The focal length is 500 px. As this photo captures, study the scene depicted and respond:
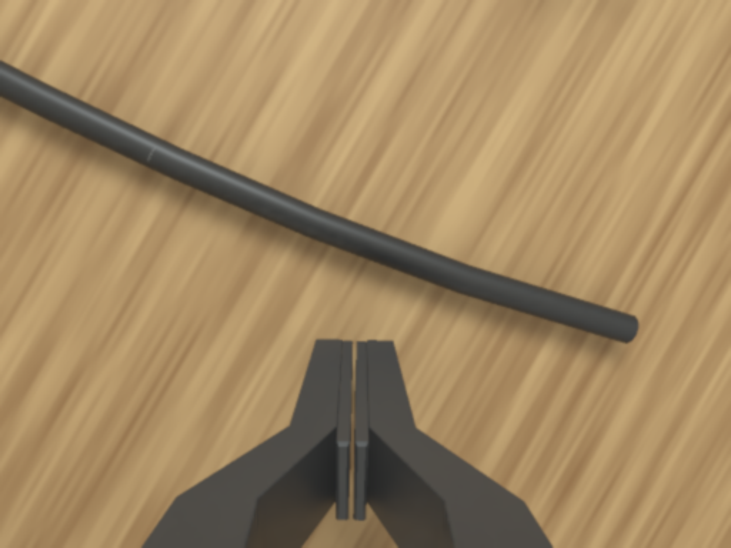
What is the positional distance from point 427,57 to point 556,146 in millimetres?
35

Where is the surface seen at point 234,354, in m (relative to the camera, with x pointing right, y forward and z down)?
(-0.029, 0.109, 0.018)

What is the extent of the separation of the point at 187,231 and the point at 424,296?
54 mm

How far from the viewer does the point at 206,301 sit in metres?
0.108

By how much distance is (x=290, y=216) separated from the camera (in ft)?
0.335

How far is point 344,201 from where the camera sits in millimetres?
110

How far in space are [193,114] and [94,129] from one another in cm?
1.9

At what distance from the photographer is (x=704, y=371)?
0.118 m

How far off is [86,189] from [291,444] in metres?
0.072

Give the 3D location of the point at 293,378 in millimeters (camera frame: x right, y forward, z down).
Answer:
(-16, 111, 23)

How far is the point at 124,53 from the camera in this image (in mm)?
105

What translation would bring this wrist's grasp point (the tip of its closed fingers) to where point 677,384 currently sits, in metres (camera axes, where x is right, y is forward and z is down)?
(0.076, 0.012, 0.005)

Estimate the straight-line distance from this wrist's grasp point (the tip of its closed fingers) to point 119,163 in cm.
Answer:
6.7

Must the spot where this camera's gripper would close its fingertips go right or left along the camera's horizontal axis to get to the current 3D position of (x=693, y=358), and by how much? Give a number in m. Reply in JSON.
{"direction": "right", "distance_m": 0.080}

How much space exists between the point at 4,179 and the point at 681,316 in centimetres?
15.3

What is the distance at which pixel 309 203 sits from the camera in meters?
0.109

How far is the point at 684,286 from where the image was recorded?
116 millimetres

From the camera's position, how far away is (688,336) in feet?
0.384

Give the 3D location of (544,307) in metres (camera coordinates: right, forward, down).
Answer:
(0.039, 0.107, 0.007)

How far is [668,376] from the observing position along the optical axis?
0.117 meters
